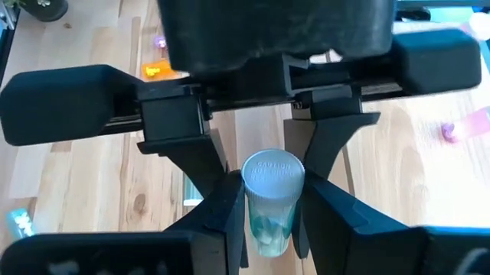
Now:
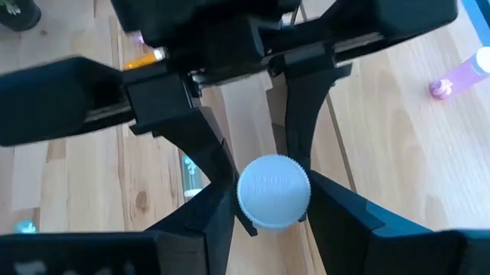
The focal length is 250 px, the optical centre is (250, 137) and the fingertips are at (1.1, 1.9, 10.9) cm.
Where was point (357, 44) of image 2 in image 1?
[383, 91]
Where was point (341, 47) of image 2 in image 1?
[367, 91]
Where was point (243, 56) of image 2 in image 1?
[270, 92]
